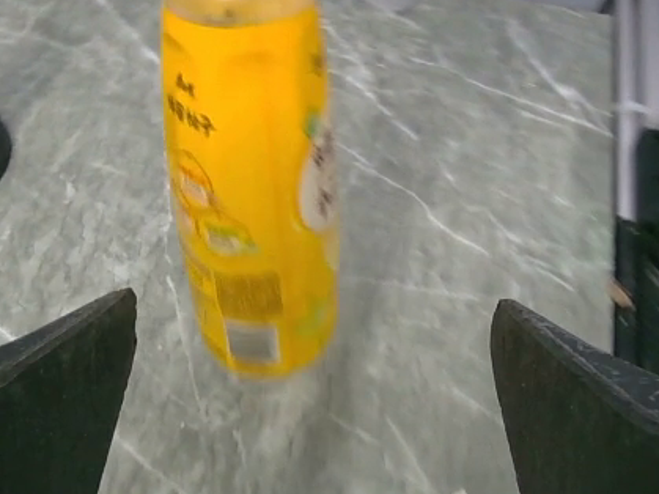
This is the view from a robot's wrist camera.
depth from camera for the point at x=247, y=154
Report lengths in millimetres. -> 207
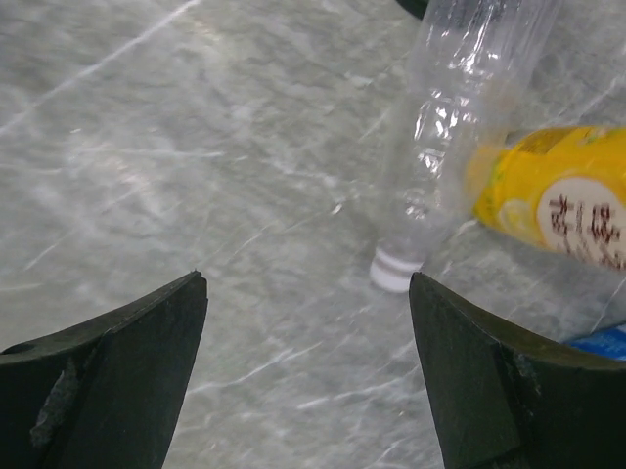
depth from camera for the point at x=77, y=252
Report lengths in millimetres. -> 259
